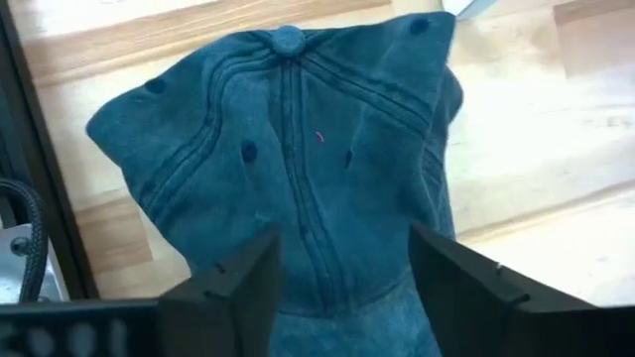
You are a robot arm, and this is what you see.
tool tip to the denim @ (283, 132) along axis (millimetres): 64
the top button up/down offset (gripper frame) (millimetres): up 68
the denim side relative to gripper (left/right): left
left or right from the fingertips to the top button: left
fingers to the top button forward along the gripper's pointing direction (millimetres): 87
